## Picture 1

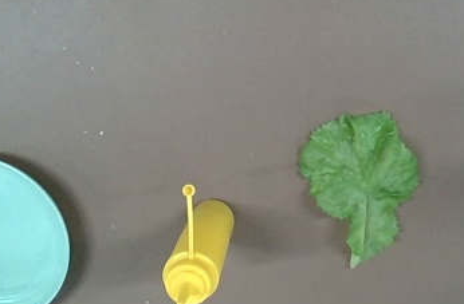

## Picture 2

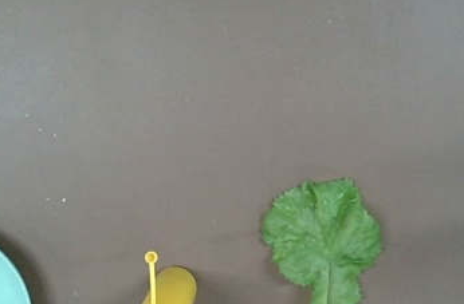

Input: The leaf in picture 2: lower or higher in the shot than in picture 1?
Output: Lower
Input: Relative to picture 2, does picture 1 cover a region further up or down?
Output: Down
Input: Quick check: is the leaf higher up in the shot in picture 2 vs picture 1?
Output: No
